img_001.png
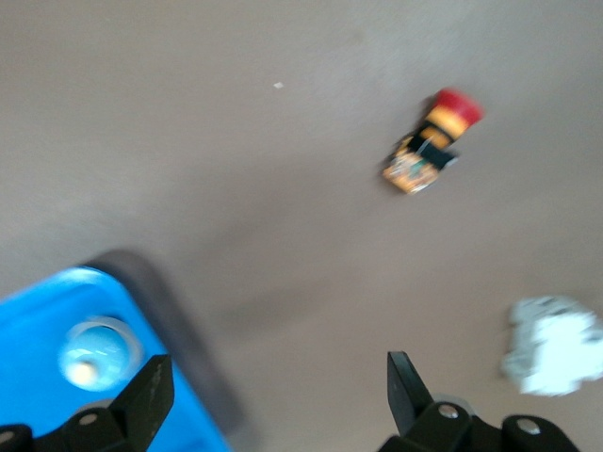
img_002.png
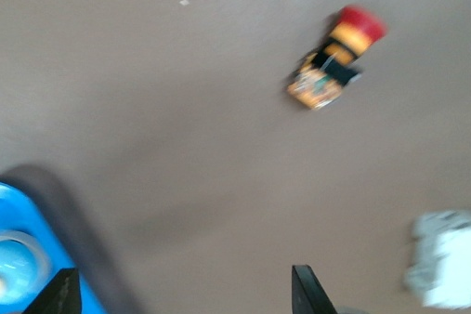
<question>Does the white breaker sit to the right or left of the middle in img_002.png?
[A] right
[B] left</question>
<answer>[A]</answer>
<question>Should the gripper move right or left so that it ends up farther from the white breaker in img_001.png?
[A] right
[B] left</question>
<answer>[B]</answer>
